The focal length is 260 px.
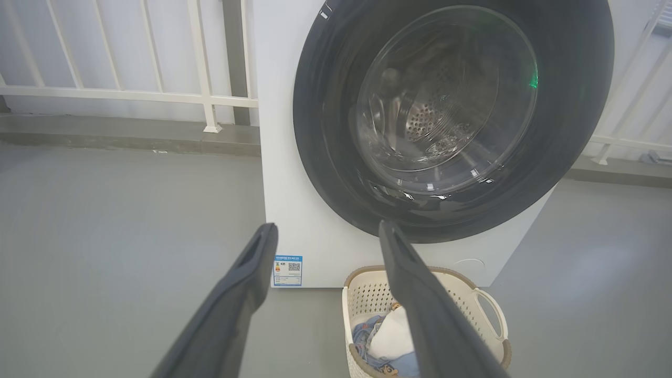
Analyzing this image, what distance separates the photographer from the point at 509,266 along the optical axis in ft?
2.560

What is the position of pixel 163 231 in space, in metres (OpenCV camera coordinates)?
(-0.503, 0.147, 0.760)

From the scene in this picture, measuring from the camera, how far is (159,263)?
66.4cm

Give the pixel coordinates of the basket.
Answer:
(491, 310)

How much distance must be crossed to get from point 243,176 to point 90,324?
64.0cm

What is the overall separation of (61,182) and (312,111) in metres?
1.068

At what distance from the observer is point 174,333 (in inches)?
20.56

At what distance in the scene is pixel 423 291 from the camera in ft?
0.267

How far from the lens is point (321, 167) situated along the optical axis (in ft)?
1.400

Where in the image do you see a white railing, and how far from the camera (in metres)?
(132, 94), 1.088 metres

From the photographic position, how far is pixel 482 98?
1.495 ft

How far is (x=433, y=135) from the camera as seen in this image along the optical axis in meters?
0.499

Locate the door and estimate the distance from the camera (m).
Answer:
(451, 121), 0.485 m

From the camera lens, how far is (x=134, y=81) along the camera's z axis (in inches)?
42.33

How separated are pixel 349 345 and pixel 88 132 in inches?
53.85

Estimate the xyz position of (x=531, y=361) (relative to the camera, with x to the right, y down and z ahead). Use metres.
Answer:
(0.419, 0.384, 0.538)

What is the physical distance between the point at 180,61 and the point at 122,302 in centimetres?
91.9

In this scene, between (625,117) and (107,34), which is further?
(625,117)

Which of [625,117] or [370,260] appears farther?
[625,117]

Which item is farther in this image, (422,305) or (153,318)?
(153,318)
